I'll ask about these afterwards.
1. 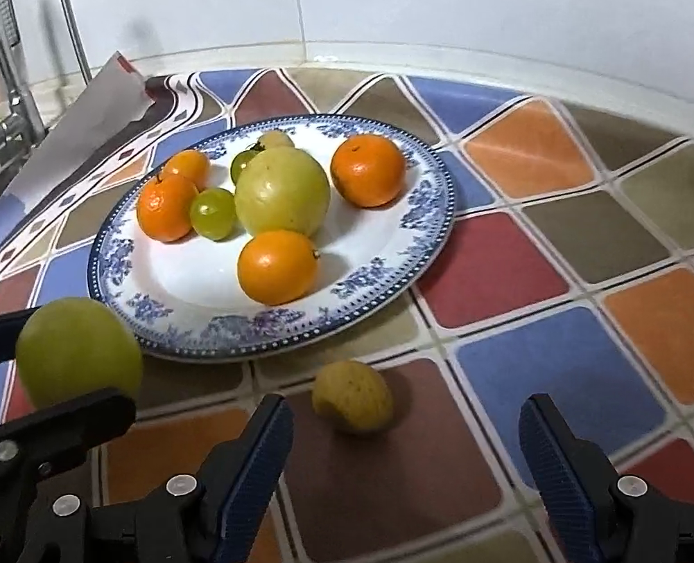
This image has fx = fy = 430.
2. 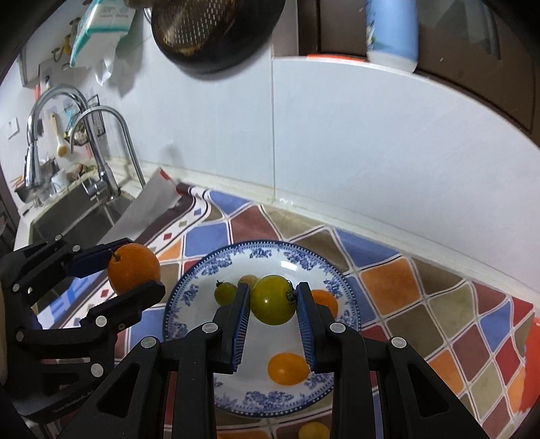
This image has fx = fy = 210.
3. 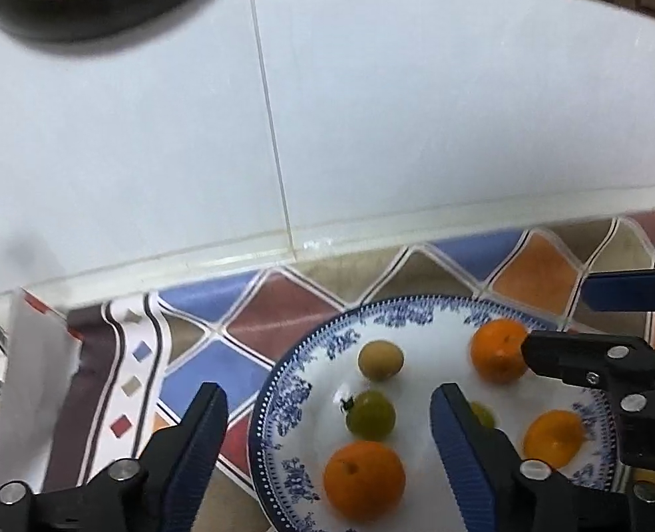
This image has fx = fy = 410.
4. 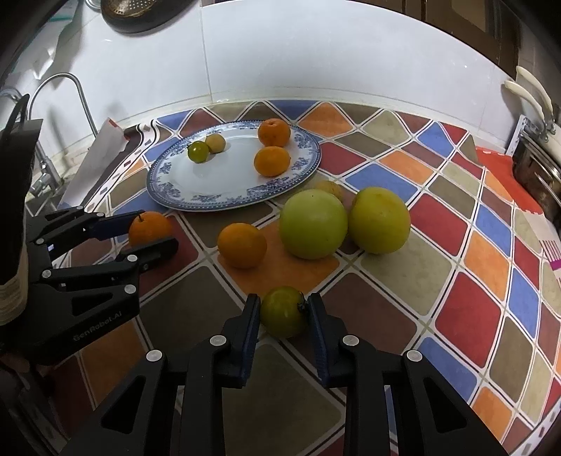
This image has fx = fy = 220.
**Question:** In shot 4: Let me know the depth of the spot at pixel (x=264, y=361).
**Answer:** 11.5 cm

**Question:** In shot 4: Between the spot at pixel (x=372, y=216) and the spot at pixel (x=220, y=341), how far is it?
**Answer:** 11.7 cm

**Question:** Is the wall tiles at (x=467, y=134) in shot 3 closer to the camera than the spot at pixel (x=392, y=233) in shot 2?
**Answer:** no

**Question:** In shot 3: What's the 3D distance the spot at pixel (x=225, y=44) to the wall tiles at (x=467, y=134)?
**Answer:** 19.0 cm

